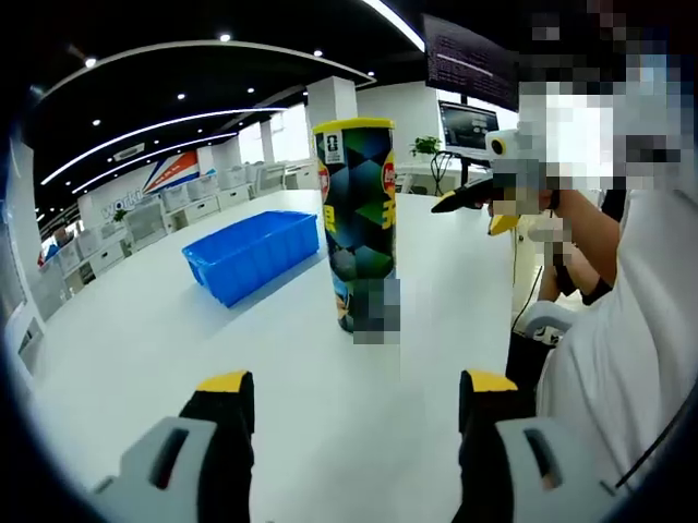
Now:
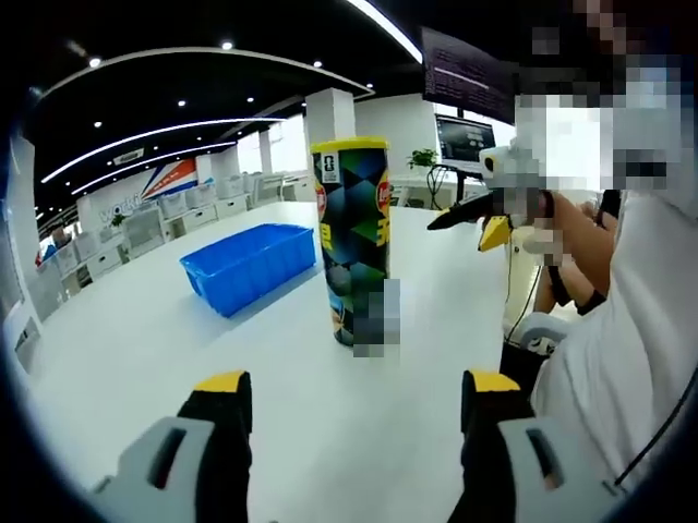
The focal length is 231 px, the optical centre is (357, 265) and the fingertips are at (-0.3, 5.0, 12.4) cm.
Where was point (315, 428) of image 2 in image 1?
[318, 420]
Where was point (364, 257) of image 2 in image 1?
[369, 240]
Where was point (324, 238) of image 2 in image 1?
[327, 220]
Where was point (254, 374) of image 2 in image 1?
[257, 371]
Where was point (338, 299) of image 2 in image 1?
[343, 284]
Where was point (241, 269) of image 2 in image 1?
[243, 258]
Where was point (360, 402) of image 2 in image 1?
[361, 393]
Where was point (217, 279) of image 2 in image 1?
[219, 268]
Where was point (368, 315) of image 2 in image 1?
[368, 303]
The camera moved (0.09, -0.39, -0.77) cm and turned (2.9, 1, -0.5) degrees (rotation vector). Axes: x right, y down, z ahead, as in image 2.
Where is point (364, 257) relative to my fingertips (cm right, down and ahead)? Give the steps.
Same point in image 1: (369, 240)
Lens distortion: small
Without the rotation = (369, 240) rotated by (-2.9, -1, 0.5) degrees = (365, 252)
Shift in y = 252 − 257 = -5 px, too small to triangulate
Depth by eye ≈ 20.3 cm
Right of the camera = (x − centre x) × depth ÷ focal length = (364 − 357) × 20.3 ÷ 231 = 0.6 cm
Down from the camera = (y − centre y) × depth ÷ focal length = (257 − 265) × 20.3 ÷ 231 = -0.7 cm
From the fingertips = (right, down, depth) − fingertips = (0.6, -0.7, 20.3) − (-0.3, 5.0, 12.4) = (0.9, -5.7, 7.9) cm
Between the fingers? no
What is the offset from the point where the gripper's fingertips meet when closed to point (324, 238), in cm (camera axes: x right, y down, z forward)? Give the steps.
Same point in image 1: (327, 220)
Lens distortion: small
Without the rotation = (327, 220) rotated by (-2.9, -1, 0.5) degrees = (324, 232)
Shift in y = 232 − 238 = -6 px, too small to triangulate
Depth by eye ≈ 20.5 cm
Right of the camera = (x − centre x) × depth ÷ focal length = (324 − 357) × 20.5 ÷ 231 = -2.9 cm
Down from the camera = (y − centre y) × depth ÷ focal length = (238 − 265) × 20.5 ÷ 231 = -2.4 cm
From the fingertips = (right, down, depth) − fingertips = (-2.9, -2.4, 20.5) − (-0.3, 5.0, 12.4) = (-2.6, -7.4, 8.1) cm
Between the fingers? no
